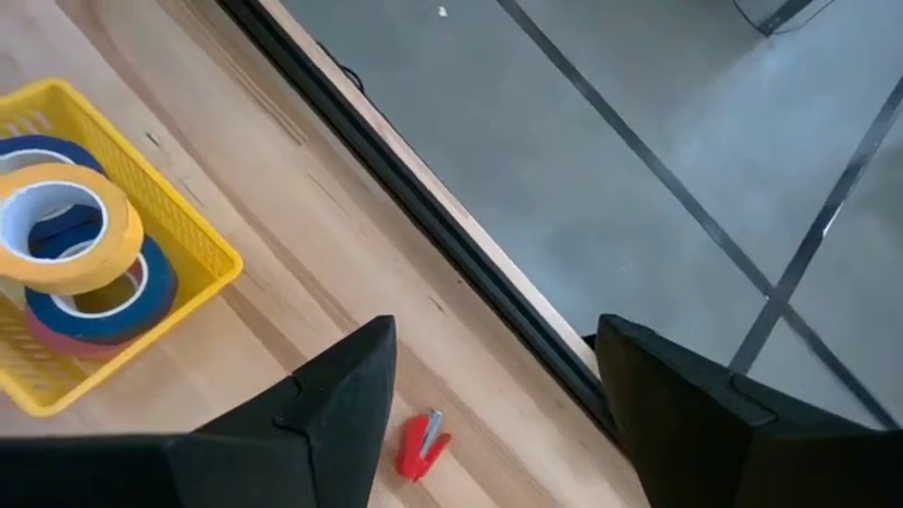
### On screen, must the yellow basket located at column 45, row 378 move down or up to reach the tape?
up

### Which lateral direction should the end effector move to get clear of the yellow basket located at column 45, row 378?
right

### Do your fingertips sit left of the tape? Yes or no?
no

